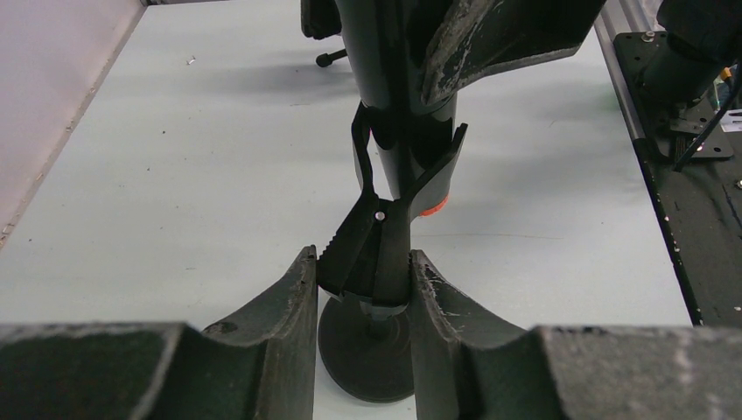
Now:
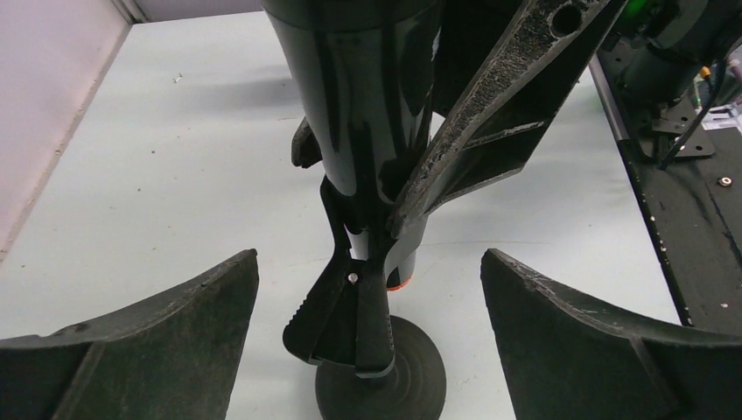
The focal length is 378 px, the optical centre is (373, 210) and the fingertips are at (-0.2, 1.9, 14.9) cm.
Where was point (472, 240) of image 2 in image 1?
[484, 232]
